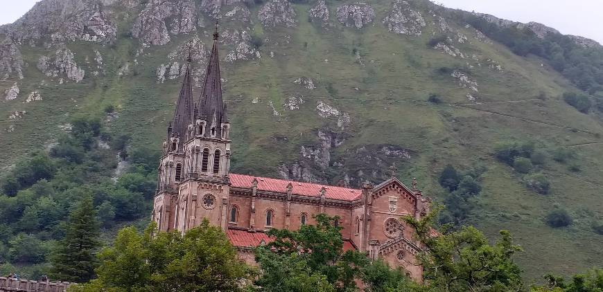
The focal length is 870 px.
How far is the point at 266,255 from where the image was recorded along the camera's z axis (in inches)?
2328

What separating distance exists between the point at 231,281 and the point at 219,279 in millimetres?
908

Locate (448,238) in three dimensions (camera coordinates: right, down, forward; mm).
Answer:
(8694, 5488, 51406)

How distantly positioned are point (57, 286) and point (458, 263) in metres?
30.0

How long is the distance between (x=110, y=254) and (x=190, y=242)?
569 centimetres

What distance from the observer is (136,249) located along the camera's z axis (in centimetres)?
5788

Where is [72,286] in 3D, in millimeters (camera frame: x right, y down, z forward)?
(-15601, 9559, 59031)

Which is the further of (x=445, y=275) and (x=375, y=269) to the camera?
(x=375, y=269)

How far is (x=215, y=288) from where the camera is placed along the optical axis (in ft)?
186

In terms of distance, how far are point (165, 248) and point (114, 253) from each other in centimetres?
368

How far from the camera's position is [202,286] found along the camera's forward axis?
5609 centimetres

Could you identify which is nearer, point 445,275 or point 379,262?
point 445,275

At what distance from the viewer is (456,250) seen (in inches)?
1998

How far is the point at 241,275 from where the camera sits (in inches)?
2275

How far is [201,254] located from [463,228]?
56.4ft

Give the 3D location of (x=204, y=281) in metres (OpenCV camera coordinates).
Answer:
(-6.35, 8.84, 56.53)

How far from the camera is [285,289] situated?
5575 cm

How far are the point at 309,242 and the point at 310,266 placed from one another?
218cm

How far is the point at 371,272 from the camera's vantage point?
62.7 meters

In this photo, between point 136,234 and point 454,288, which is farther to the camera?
point 136,234

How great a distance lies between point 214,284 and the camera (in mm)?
56750
